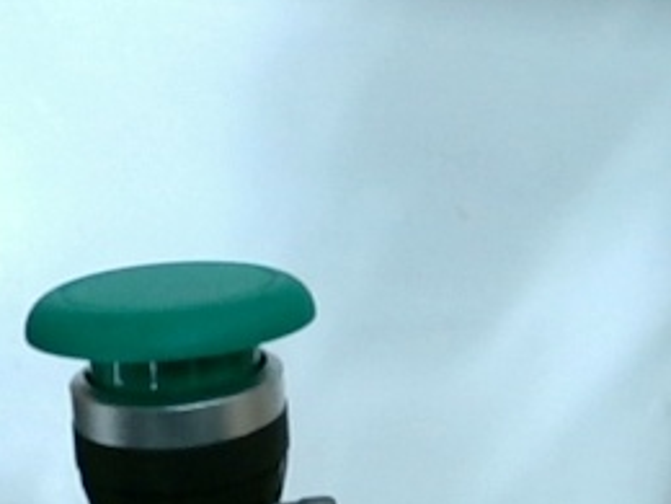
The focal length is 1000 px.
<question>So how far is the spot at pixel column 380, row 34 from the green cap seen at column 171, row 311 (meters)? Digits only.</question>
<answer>0.124</answer>
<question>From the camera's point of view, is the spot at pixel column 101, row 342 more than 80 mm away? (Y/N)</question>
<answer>Y</answer>
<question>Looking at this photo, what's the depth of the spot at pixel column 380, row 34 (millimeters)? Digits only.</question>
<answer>234</answer>
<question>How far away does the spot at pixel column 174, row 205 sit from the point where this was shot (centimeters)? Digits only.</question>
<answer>23.5</answer>
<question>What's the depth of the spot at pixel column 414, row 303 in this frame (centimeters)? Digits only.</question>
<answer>24.9</answer>
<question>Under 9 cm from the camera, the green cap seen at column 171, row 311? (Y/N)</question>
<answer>N</answer>
